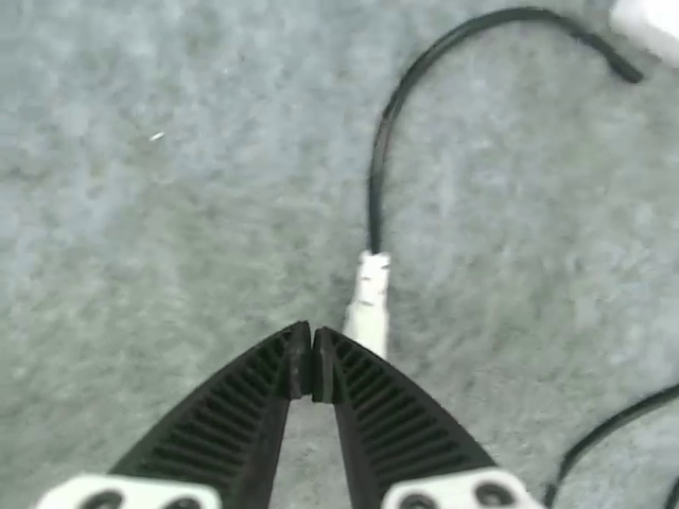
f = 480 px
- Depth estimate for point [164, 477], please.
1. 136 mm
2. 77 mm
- 2
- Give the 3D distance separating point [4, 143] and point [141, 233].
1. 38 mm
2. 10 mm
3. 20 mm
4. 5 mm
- 1
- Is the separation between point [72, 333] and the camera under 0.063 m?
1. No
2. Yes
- 1
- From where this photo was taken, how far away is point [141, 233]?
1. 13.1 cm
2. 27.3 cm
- 1
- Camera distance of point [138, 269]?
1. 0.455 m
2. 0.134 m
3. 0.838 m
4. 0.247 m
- 2
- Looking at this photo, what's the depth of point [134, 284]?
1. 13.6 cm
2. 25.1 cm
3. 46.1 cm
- 1
